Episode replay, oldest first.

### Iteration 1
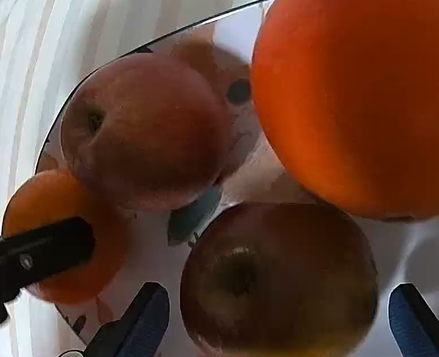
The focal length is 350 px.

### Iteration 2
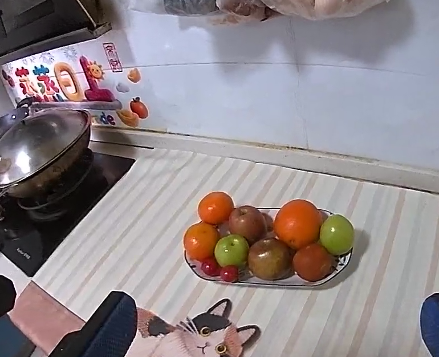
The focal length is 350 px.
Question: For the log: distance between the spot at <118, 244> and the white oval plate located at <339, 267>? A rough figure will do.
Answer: Just about 425 mm.

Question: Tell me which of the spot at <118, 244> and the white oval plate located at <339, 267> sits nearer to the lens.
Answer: The white oval plate located at <339, 267> sits closer.

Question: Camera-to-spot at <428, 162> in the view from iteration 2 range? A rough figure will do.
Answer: Estimated at 555 mm.

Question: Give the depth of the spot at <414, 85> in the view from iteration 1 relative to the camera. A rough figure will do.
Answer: I'd say 65 mm.

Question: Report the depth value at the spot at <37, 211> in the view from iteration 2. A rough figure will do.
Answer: Around 808 mm.

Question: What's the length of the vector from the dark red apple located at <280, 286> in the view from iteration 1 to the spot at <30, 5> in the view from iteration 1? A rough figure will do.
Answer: Looks like 337 mm.

